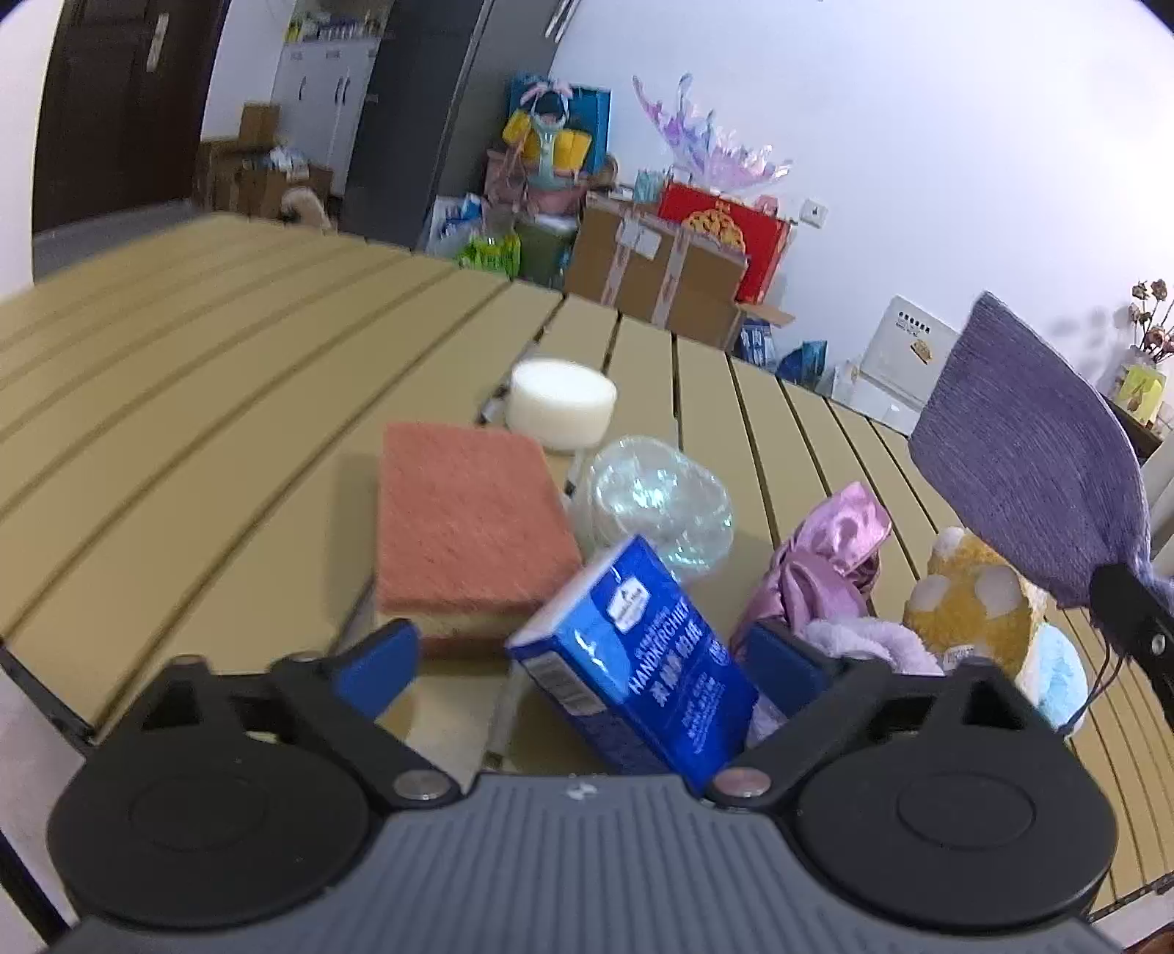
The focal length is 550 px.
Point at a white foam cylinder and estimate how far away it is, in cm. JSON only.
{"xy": [556, 402], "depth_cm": 29.5}
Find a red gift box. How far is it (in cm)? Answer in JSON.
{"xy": [739, 227], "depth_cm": 143.9}
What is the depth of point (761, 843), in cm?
4.8
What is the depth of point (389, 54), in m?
1.566
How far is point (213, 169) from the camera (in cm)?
205.2
